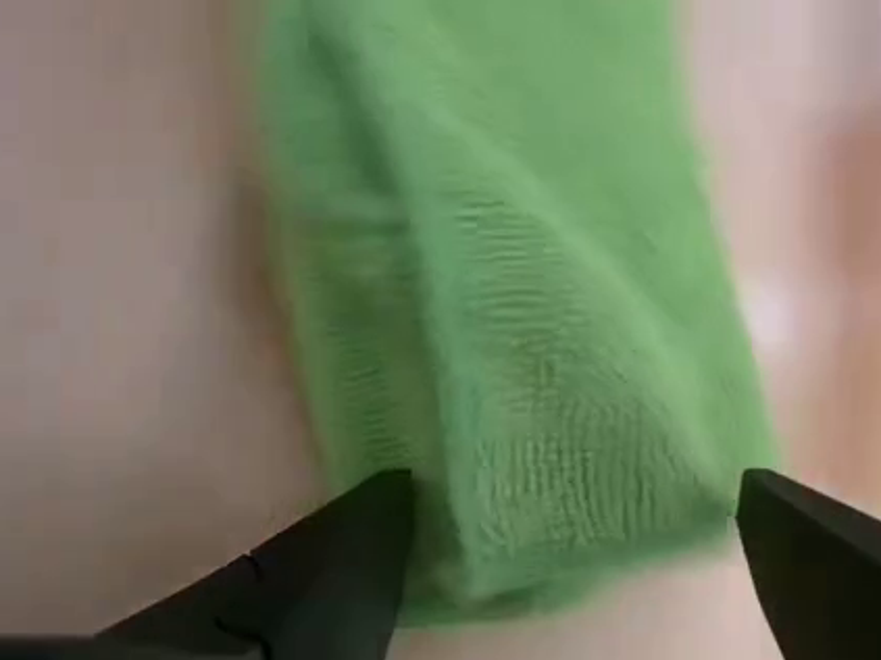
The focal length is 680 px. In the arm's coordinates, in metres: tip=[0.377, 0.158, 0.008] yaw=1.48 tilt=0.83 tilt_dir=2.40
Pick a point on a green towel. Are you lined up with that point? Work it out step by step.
Green towel: pixel (523, 352)
Where the gripper would land, going straight down: (500, 505)
Offset right in the picture: about -0.002 m
Offset up in the picture: about 0.027 m
Picture right, in the arm's axes = (cos(yaw), sin(yaw)) = (cos(1.48), sin(1.48)) = (0.091, 0.996)
Picture up, in the arm's axes = (-sin(yaw), cos(yaw)) = (-0.996, 0.091)
Move = offset right * picture right + offset up * picture up = -0.002 * (0.091, 0.996) + 0.027 * (-0.996, 0.091) = (-0.027, 0.000) m
Target = tip + move = (0.377, 0.158) + (-0.027, 0.000) = (0.350, 0.158) m
Length of the move = sqrt((-0.027)^2 + 0.000^2) = 0.027 m
Lined up (within 0.02 m)? 0.027 >= 0.02, so no
